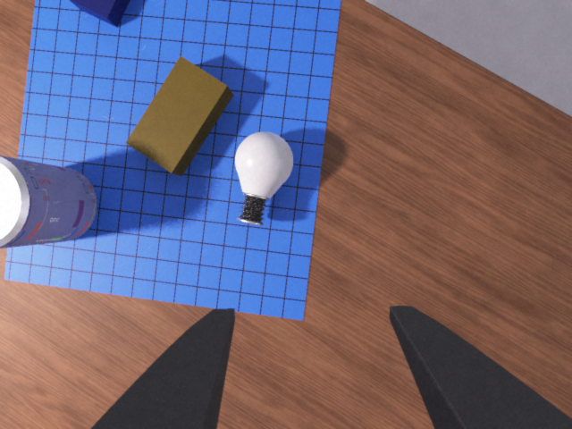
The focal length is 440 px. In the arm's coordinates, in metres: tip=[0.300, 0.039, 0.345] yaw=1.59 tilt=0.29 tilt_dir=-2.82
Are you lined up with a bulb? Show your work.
Bulb: at (261, 172)
Where the gripper would land: (317, 250)
Error right in the picture ≈ -0.047 m
Error up in the picture ≈ 0.072 m
Picture right, in the arm's axes = (cos(yaw), sin(yaw)) = (cos(1.59), sin(1.59)) = (-0.019, 1.000)
Picture up, in the arm's axes = (-sin(yaw), cos(yaw)) = (-1.000, -0.019)
Move = error right × picture right + error up × picture up = -0.047 × (-0.019, 1.000) + 0.072 × (-1.000, -0.019) = (-0.071, -0.048) m
New position = tip + move = (0.300, 0.039) + (-0.071, -0.048) = (0.229, -0.009) m
Distance to move = √((-0.071)² + (-0.048)²) = 0.086 m
Lined up (within 0.02 m)? 0.086 ≥ 0.02, so no
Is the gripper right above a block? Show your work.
Block: at (180, 117)
Where the gripper would land: (317, 250)
Error right in the picture ≈ -0.124 m
Error up in the picture ≈ 0.125 m
Picture right, in the arm's axes = (cos(yaw), sin(yaw)) = (cos(1.59), sin(1.59)) = (-0.019, 1.000)
Picture up, in the arm's axes = (-sin(yaw), cos(yaw)) = (-1.000, -0.019)
Move = error right × picture right + error up × picture up = -0.124 × (-0.019, 1.000) + 0.125 × (-1.000, -0.019) = (-0.123, -0.126) m
New position = tip + move = (0.300, 0.039) + (-0.123, -0.126) = (0.177, -0.087) m
Distance to move = √((-0.123)² + (-0.126)²) = 0.176 m
Lined up (within 0.02 m)? 0.176 ≥ 0.02, so no
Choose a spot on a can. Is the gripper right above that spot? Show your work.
Can: at (43, 203)
Where the gripper would land: (317, 250)
Error right in the picture ≈ -0.217 m
Error up in the picture ≈ 0.047 m
Picture right, in the arm's axes = (cos(yaw), sin(yaw)) = (cos(1.59), sin(1.59)) = (-0.019, 1.000)
Picture up, in the arm's axes = (-sin(yaw), cos(yaw)) = (-1.000, -0.019)
Move = error right × picture right + error up × picture up = -0.217 × (-0.019, 1.000) + 0.047 × (-1.000, -0.019) = (-0.043, -0.218) m
New position = tip + move = (0.300, 0.039) + (-0.043, -0.218) = (0.257, -0.179) m
Distance to move = √((-0.043)² + (-0.218)²) = 0.222 m
Lined up (within 0.02 m)? 0.222 ≥ 0.02, so no
